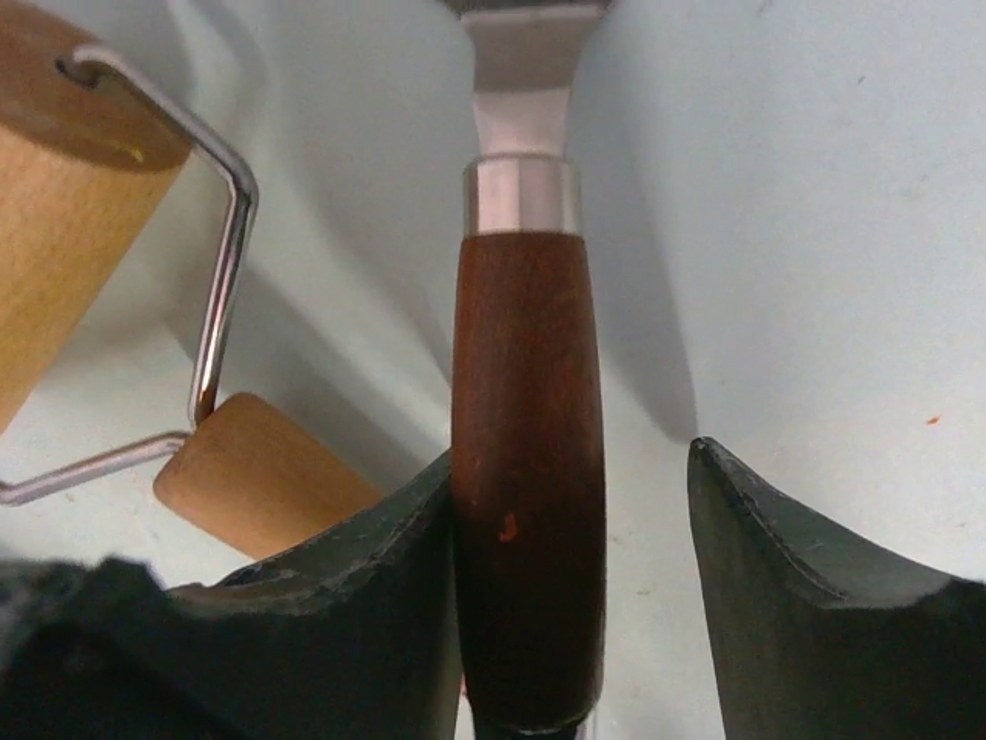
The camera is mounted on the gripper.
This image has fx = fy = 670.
With pixel x increasing to the right, is the image centre's x minus the tan wooden roller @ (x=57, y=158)'s x-coordinate negative or positive?

positive

Sorting the tan wooden roller and the brown wooden handle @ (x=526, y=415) by pixel x in descending order, which comes first, the tan wooden roller or the brown wooden handle?

the brown wooden handle

